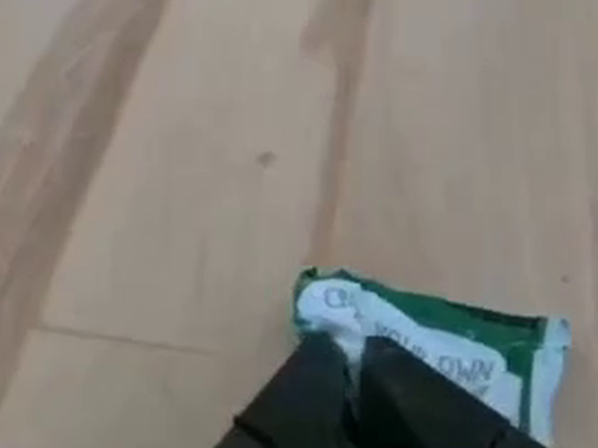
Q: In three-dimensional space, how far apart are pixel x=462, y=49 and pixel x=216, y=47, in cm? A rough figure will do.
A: About 6 cm apart.
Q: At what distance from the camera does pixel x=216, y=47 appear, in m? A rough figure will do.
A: Looks like 0.16 m.
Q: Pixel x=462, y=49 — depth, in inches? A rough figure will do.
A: 6 in.
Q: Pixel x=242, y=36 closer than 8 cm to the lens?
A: No.
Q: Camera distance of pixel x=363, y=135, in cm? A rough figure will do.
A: Looks like 15 cm.
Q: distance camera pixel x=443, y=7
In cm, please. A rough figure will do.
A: Its depth is about 17 cm.
